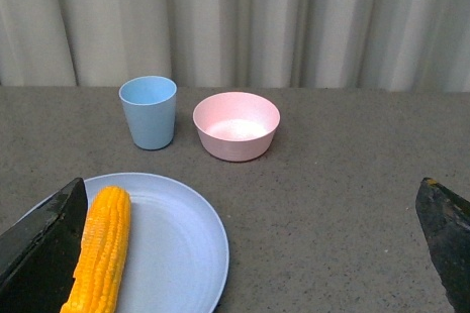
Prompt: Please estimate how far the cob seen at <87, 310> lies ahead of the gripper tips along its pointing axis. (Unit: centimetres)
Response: It's 11.1 cm.

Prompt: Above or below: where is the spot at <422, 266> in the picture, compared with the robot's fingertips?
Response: The spot at <422, 266> appears below the robot's fingertips in the picture.

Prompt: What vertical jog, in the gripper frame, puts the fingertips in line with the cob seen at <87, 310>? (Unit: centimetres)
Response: Shift 23.1 cm down.

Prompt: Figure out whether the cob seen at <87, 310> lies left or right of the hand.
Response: That's left.

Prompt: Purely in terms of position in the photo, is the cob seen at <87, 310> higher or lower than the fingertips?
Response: In the photo, the cob seen at <87, 310> appears lower than the fingertips.

